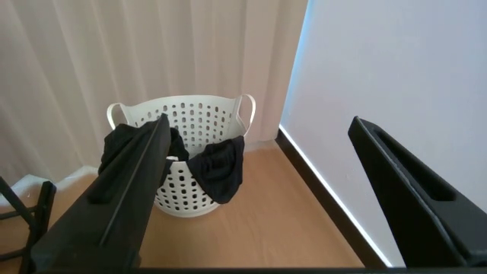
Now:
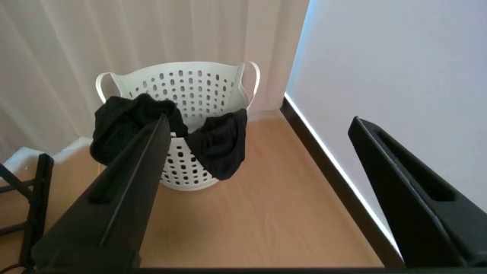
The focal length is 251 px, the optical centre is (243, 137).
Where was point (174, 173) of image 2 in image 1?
[175, 197]
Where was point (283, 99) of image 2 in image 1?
[278, 130]
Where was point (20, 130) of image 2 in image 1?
[29, 157]
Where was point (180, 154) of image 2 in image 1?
[181, 178]
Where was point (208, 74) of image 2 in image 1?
[208, 107]
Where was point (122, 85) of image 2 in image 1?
[129, 115]
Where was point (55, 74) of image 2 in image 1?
[68, 105]
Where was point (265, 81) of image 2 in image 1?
[261, 114]
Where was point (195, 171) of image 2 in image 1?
[194, 196]
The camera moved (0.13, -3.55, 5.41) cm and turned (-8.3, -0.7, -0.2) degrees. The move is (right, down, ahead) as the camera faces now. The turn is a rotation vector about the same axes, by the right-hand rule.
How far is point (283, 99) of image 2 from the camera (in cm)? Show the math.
Match in image 1: (278, 130)
Lens distortion: small
Corrected for the turn = (278, 130) rotated by (8.3, 0.7, 0.2) degrees = (282, 93)
Shift in y = 93 - 99 = -6 px, too small to triangulate
Depth by eye ≈ 120.6 cm
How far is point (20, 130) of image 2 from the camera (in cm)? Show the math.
Match in image 1: (29, 157)
Lens distortion: small
Corrected for the turn = (29, 157) rotated by (8.3, 0.7, 0.2) degrees = (34, 120)
Shift in x = 34 - 20 = 14 px
Pixels from centre = 34 - 243 = -209 px
Depth = (focal length * move right - pixels from centre * move ahead) / shift = (251 * 0.13 - (-209) * 5.41) / 14 = (32.63 - (-1130.69)) / 14 = 1163.32 / 14 = 83.1 cm
